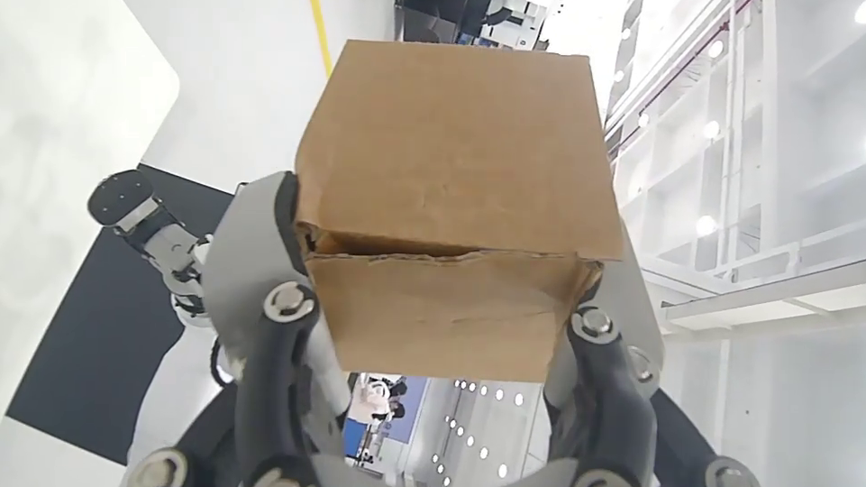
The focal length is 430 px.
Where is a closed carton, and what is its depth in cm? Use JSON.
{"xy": [458, 169], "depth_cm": 10.5}
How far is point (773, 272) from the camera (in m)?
5.998
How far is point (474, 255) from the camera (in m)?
0.094
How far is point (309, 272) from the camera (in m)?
0.099
